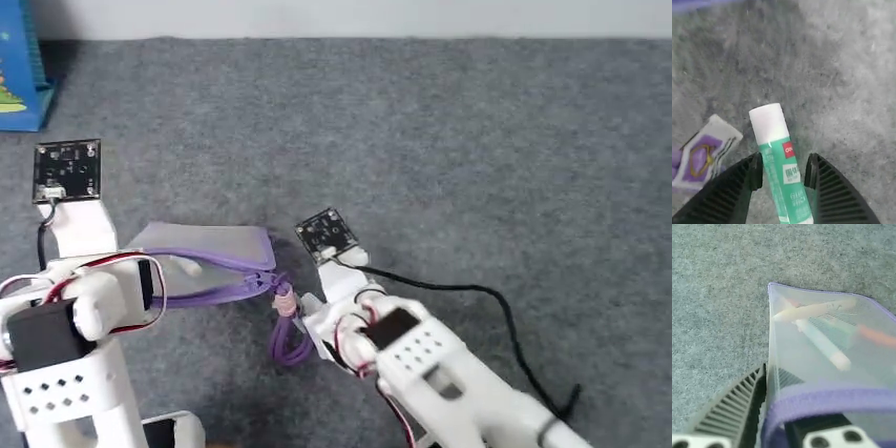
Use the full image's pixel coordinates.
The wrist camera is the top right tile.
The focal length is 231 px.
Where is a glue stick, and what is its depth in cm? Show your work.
Pixel: (775, 154)
Edges: (768, 180), (799, 171)
Size in pixels = sqrt((799 - 768)^2 + (180 - 171)^2) = 32 px
True size: about 1.9 cm
Depth = focal length * true size / size in pixels = 231 * 1.9 / 32 = 13.7 cm
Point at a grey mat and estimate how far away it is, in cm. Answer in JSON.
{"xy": [858, 77], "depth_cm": 14.9}
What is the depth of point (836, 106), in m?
0.148
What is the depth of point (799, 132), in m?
0.148
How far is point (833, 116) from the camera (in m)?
0.148
